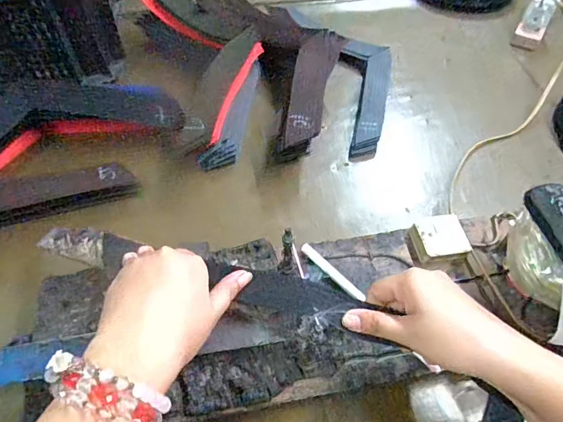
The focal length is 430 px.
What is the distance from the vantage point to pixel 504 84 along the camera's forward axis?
0.651 m

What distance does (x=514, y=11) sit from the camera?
0.764 m

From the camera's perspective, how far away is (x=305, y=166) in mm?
547

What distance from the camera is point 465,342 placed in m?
0.286

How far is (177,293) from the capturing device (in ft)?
0.939

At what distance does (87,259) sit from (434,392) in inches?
13.00

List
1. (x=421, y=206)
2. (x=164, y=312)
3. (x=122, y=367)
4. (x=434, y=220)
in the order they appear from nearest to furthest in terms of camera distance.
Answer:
(x=122, y=367)
(x=164, y=312)
(x=434, y=220)
(x=421, y=206)

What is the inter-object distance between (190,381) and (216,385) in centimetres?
2.1

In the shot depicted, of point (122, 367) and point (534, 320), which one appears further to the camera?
point (534, 320)

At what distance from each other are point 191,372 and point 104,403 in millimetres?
134

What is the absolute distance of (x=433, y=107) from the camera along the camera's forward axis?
62.6 centimetres

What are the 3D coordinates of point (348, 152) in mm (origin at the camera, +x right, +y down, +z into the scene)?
(89, -77, 560)

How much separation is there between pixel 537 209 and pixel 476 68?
0.396 m

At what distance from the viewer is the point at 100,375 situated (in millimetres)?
236

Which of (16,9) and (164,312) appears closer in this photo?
(164,312)

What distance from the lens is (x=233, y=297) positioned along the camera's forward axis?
335mm

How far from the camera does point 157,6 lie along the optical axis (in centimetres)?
64.9

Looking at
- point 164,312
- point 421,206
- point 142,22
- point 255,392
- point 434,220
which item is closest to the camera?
point 164,312

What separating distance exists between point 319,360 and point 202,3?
54.7 centimetres

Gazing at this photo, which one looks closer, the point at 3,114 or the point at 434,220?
the point at 434,220

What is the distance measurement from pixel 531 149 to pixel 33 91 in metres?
0.658

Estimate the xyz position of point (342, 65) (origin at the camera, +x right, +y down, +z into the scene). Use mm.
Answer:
(95, -227, 665)

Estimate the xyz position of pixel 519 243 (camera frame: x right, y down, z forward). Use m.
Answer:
(0.214, 0.030, 0.383)
